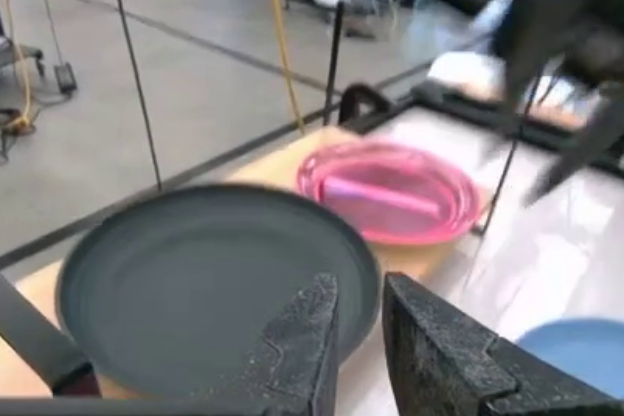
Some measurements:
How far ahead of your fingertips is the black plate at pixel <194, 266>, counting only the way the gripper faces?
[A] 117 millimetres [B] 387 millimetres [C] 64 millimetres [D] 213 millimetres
D
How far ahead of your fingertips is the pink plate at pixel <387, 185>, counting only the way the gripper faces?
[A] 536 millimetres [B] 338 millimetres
B
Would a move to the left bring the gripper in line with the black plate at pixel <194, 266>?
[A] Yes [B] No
A
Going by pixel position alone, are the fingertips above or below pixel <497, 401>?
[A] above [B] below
A
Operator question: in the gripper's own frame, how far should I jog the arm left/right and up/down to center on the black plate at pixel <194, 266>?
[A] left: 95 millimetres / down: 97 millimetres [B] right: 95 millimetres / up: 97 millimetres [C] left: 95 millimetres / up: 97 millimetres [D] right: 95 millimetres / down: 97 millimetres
A
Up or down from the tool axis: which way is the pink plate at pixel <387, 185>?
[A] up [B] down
B
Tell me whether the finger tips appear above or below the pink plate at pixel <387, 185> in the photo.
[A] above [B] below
B
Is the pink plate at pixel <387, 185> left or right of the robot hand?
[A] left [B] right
B
